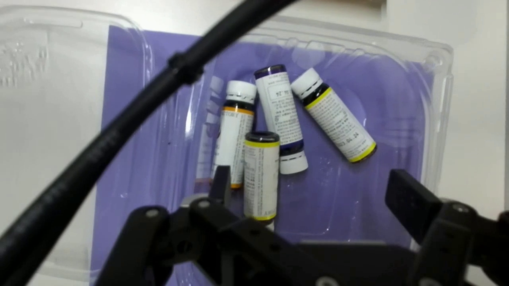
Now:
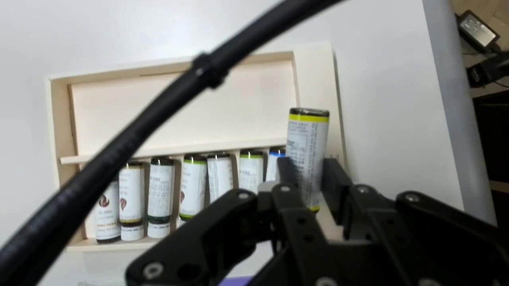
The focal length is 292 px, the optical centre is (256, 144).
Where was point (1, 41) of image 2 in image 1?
out of view
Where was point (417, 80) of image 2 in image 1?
out of view
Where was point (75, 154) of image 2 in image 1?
out of view
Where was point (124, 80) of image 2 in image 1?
out of view
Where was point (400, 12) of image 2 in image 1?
out of view
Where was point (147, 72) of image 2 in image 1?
out of view
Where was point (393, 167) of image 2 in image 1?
out of view
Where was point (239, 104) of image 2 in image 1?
out of view
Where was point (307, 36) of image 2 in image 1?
out of view
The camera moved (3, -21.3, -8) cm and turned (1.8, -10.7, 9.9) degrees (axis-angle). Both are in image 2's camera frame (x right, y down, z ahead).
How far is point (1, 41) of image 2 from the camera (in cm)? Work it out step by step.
Same point in image 1: out of view, so can't triangulate
Depth: about 32.4 cm
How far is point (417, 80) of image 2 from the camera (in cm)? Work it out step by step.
Same point in image 1: out of view, so can't triangulate
Depth: about 29.4 cm
